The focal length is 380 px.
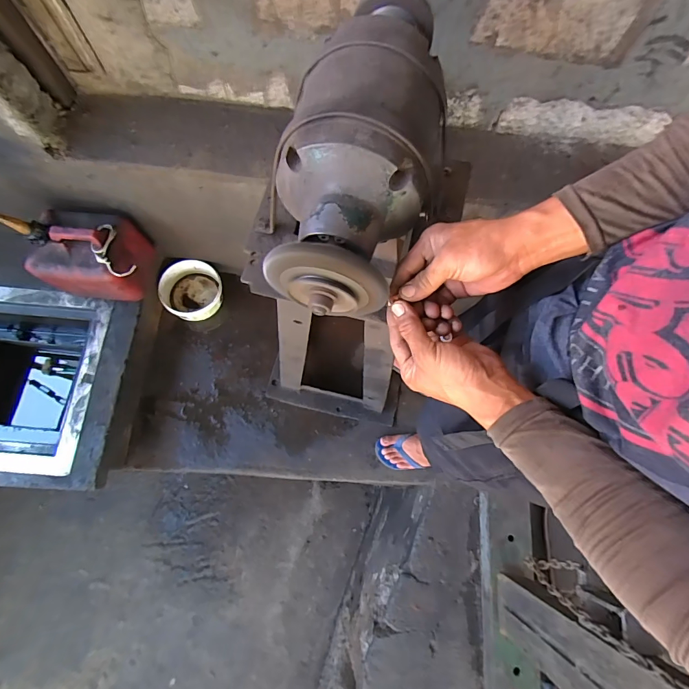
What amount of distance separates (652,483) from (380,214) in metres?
0.32

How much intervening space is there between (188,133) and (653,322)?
100.8 cm

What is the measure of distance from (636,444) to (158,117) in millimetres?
1113

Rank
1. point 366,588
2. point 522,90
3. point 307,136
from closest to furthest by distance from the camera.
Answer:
1. point 307,136
2. point 522,90
3. point 366,588

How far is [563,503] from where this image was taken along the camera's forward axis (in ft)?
1.02

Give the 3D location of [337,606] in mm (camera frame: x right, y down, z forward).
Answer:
(-34, 1254, 1831)

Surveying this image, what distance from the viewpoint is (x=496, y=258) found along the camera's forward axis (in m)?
0.34

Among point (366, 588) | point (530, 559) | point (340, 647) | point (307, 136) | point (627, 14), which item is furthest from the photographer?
point (340, 647)

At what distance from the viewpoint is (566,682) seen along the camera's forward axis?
2.552ft

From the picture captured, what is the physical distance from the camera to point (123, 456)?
1169 mm

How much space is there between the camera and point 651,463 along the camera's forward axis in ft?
0.93

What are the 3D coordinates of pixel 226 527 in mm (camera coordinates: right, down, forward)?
(-599, 931, 1940)

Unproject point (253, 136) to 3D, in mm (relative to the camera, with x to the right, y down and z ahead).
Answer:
(-228, -520, 944)

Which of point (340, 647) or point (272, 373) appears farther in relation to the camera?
point (340, 647)

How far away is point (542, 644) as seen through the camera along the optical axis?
86.9 centimetres

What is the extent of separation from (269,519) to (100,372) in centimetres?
120.7

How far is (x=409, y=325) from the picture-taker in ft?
1.26

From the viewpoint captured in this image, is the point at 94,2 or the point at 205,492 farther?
the point at 205,492

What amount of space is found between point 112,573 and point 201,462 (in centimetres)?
122.0

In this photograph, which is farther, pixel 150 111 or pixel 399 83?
pixel 150 111

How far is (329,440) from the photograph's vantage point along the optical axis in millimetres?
1240

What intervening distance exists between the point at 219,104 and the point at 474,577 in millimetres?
1484

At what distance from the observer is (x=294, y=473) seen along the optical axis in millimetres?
1215
